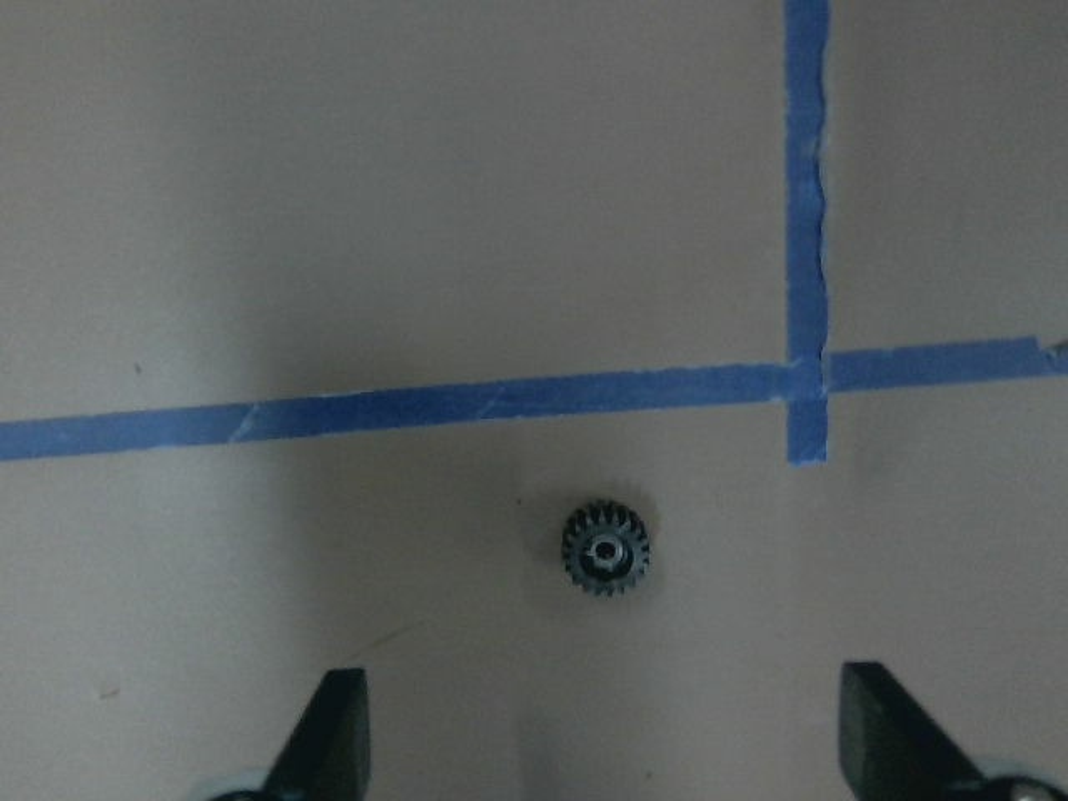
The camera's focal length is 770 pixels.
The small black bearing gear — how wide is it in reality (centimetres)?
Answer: 2.1 centimeters
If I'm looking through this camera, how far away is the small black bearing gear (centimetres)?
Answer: 19.1 centimeters
